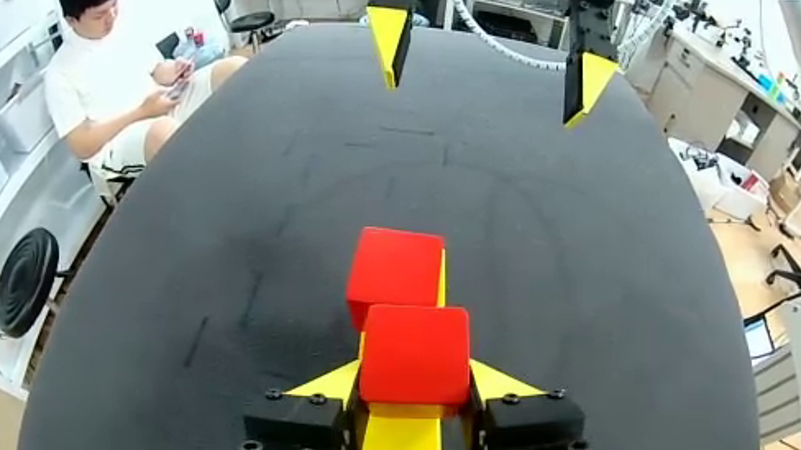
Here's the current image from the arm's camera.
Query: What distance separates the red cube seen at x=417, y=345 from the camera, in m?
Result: roughly 0.095 meters
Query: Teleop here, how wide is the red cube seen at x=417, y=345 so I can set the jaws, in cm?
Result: roughly 3.0 centimeters
